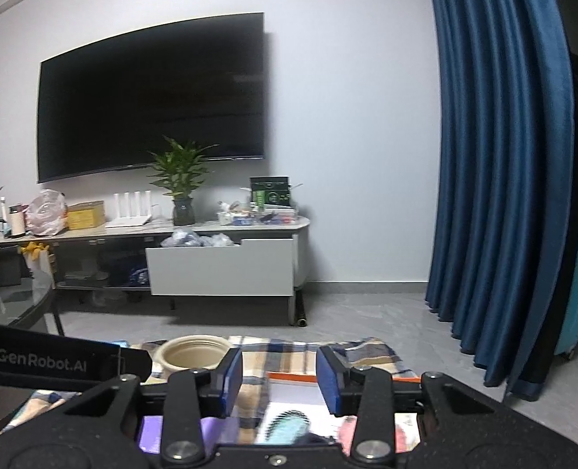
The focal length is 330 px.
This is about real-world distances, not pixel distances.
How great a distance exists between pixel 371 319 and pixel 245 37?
4.809 feet

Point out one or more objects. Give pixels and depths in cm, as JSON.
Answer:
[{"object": "TV", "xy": [153, 97], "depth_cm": 143.0}, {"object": "cup", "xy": [192, 353], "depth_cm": 35.2}]

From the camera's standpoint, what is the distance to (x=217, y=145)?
4.869ft

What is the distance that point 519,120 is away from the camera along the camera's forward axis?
31.04 inches

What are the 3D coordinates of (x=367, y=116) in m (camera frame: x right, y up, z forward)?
(0.382, 0.585, 1.508)

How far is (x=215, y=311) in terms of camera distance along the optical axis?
1.48 m

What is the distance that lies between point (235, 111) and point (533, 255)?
4.390ft

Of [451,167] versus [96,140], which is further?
[96,140]

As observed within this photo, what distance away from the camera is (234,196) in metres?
1.59

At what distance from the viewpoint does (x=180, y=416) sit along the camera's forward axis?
0.06 m

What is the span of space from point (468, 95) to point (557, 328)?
3.147ft

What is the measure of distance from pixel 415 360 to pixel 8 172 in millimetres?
2481

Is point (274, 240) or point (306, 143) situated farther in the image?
point (306, 143)

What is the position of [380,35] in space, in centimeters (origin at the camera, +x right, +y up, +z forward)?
(47.0, 104.4, 142.4)

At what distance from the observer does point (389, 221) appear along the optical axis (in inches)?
63.39

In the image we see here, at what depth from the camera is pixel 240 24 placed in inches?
53.97

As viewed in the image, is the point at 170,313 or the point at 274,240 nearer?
the point at 274,240

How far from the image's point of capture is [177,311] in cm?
147.0
